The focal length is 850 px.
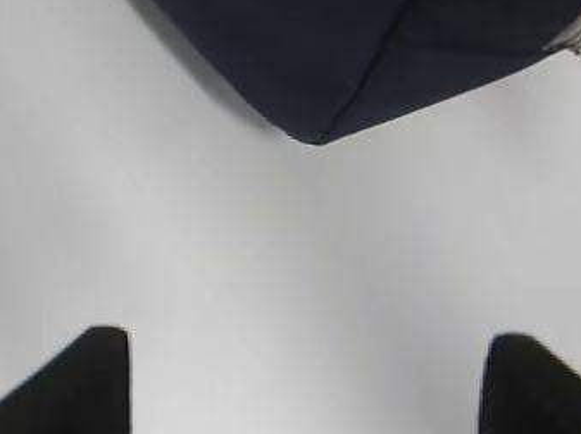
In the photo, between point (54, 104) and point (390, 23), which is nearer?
point (390, 23)

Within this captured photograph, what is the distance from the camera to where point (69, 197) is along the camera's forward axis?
328 millimetres

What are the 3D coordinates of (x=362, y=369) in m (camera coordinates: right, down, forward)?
(0.030, 0.063, 0.348)

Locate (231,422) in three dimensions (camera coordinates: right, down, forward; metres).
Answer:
(-0.023, 0.081, 0.333)

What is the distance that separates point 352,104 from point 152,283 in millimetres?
109

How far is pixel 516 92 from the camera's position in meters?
0.380

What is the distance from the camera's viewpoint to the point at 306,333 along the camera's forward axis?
0.344 metres

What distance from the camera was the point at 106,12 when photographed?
1.116 ft

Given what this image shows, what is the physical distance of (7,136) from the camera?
326mm

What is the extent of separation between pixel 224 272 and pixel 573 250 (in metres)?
0.157

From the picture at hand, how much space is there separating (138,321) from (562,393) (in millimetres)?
249

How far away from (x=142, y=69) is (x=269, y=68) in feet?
0.220

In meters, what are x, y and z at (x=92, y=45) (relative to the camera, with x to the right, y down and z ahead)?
(-0.078, -0.068, 0.337)

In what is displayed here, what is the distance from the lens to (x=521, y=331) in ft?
1.202

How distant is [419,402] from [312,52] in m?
0.158

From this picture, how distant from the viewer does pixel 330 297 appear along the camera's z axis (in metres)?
0.348

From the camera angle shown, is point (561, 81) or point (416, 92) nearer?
point (416, 92)

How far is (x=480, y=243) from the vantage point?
36.7 centimetres

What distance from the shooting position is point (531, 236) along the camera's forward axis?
373mm

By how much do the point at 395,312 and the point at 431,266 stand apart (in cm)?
2.6

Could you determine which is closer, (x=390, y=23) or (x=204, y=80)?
(x=390, y=23)
